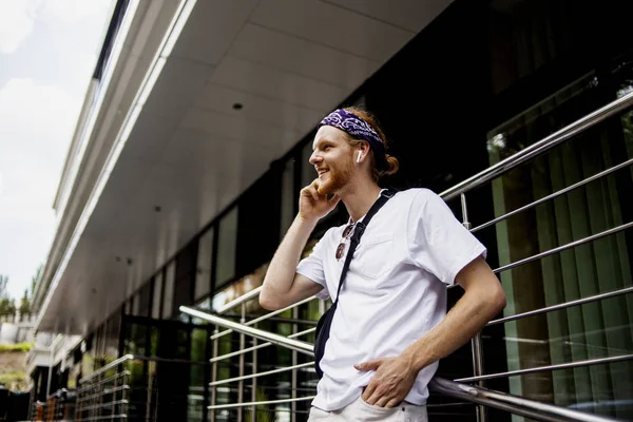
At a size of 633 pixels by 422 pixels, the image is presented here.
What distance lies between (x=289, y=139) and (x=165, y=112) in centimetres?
126

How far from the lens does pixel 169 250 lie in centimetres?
980

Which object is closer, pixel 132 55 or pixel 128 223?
pixel 132 55

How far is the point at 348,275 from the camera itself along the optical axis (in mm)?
1643

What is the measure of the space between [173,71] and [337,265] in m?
3.56

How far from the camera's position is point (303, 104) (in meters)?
5.51

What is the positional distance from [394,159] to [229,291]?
612 cm

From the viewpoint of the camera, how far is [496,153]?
3.87m

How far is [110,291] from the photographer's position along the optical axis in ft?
42.1

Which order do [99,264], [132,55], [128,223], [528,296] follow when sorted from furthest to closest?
[99,264] > [128,223] > [132,55] > [528,296]

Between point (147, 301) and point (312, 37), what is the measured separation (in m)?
8.12

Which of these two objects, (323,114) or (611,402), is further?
(323,114)

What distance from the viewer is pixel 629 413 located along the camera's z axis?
9.00ft

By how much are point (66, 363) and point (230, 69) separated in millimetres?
20065

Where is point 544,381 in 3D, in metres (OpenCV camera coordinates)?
(1.16, 0.86, 3.18)

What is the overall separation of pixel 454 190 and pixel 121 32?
355 cm

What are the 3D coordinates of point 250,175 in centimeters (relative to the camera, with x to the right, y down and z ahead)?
(-74, -39, 701)

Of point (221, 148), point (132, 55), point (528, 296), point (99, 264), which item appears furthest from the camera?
point (99, 264)

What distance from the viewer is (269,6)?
420 cm

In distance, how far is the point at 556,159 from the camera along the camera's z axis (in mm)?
3463

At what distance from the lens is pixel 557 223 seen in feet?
11.1

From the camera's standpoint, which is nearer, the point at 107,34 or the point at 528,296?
the point at 528,296

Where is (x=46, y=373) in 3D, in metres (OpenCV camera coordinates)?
(-11.03, 6.67, 25.67)
